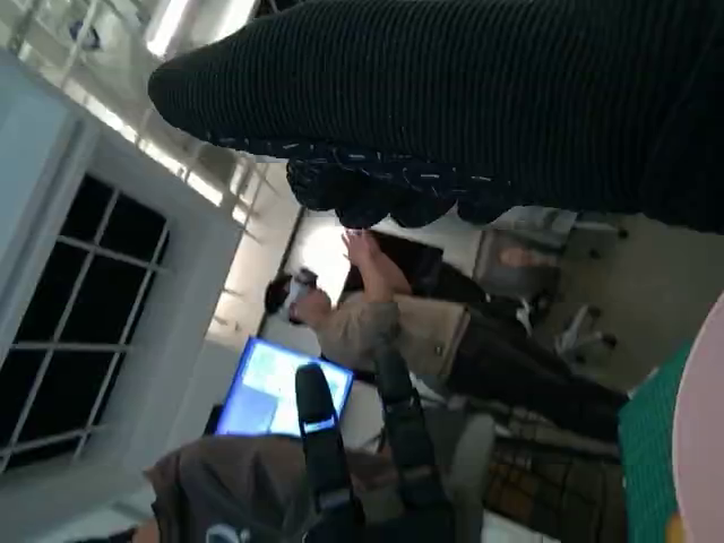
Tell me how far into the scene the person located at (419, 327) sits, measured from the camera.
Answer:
134.5 centimetres
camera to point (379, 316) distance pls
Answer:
136.4 centimetres
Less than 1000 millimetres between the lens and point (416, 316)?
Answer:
no
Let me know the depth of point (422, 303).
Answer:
138.2 centimetres
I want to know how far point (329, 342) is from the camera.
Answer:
145.0 centimetres
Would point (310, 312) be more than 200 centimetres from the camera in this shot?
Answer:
no
